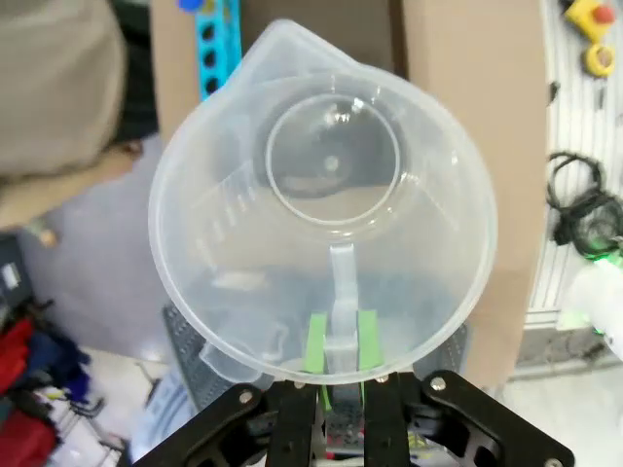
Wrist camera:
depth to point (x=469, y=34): 39.4cm
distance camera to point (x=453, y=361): 49.5cm
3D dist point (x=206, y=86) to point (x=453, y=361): 53.4cm
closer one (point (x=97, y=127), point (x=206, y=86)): point (x=206, y=86)
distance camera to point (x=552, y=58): 47.7cm
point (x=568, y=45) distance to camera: 46.0cm
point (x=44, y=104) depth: 37.9cm
